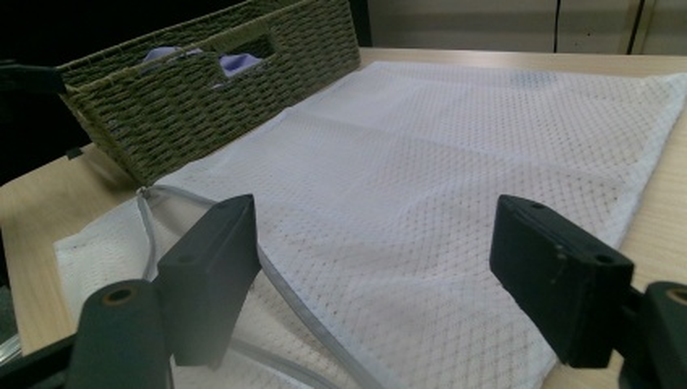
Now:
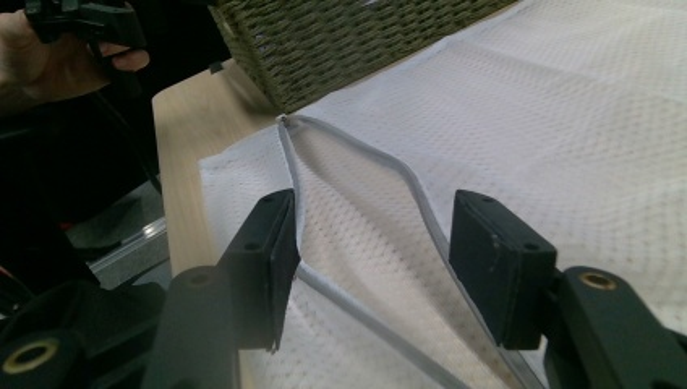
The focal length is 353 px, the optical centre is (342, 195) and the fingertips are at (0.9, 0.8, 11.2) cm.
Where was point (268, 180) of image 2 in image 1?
[128, 248]
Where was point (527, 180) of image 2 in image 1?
[341, 208]
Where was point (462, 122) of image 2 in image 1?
[297, 173]
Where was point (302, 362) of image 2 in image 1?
out of view
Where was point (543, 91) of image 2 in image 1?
[353, 143]
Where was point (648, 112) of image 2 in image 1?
[414, 149]
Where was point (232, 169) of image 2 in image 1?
[93, 245]
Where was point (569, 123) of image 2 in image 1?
[369, 163]
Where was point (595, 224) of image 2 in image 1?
[380, 229]
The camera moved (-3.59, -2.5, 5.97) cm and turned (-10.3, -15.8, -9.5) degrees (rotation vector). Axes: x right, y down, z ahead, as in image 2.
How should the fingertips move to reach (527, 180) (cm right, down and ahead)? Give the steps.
Match in image 1: (341, 208)
Lens distortion: small
Corrected for the turn = (341, 208) rotated by (10.3, 15.8, 9.5) degrees = (444, 151)
Shift in x = 444 - 527 = -83 px
Pixels from centre = 444 - 342 = 102 px
Depth = (focal length * move right - pixels from centre * move ahead) / shift = (353 * (-3.59) - 102 * 5.97) / (-83) = (-1267.27 - 608.94) / (-83) = -1876.21 / (-83) = 22.6 cm
Right of the camera = (x - centre x) * depth / focal length = (527 - 342) * 22.6 / 353 = 11.8 cm
Down from the camera = (y - centre y) * depth / focal length = (180 - 195) * 22.6 / 353 = -1.0 cm
Offset = (right, down, depth) - fingertips = (11.8, -1.0, 22.6) - (0.9, 0.8, 11.2) = (10.9, -1.8, 11.4) cm
Between the fingers? no
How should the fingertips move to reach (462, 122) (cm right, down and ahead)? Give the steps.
Match in image 1: (297, 173)
Lens distortion: small
Corrected for the turn = (297, 173) rotated by (10.3, 15.8, 9.5) degrees = (405, 108)
Shift in x = 405 - 462 = -57 px
Pixels from centre = 405 - 342 = 63 px
Depth = (focal length * move right - pixels from centre * move ahead) / shift = (353 * (-3.59) - 63 * 5.97) / (-57) = (-1267.27 - 376.11) / (-57) = -1643.38 / (-57) = 28.8 cm
Right of the camera = (x - centre x) * depth / focal length = (462 - 342) * 28.8 / 353 = 9.8 cm
Down from the camera = (y - centre y) * depth / focal length = (122 - 195) * 28.8 / 353 = -6.0 cm
Offset = (right, down, depth) - fingertips = (9.8, -6.0, 28.8) - (0.9, 0.8, 11.2) = (8.9, -6.8, 17.6) cm
Between the fingers? no
